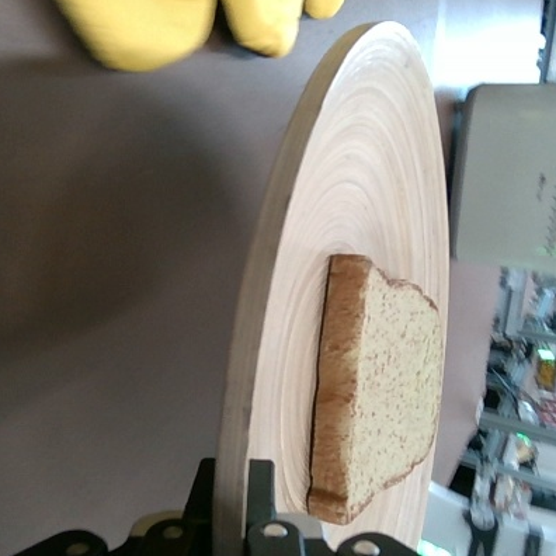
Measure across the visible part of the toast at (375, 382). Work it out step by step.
Actual span ≈ 11.0 cm
Opposite edges: (354, 521), (392, 278)
Span in pixels = √((392 - 354)² + (521 - 278)²) = 246 px
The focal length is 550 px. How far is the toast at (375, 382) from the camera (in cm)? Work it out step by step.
Distance = focal length × actual span / span in pixels = 550 × 11.0 / 246 = 24.6 cm
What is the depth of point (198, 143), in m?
0.292
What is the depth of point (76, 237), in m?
0.234
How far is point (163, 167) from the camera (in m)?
0.272
